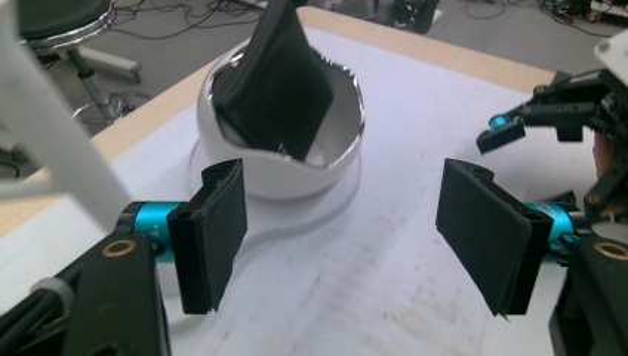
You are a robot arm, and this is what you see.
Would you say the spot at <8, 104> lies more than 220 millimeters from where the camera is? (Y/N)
N

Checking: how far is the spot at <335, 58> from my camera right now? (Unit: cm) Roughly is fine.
46 centimeters

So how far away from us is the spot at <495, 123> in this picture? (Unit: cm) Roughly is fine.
29 centimeters

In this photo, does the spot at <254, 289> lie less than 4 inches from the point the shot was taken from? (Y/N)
N

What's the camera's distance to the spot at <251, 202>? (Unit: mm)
277 millimeters

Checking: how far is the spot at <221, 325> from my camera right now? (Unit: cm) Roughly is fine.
22 centimeters

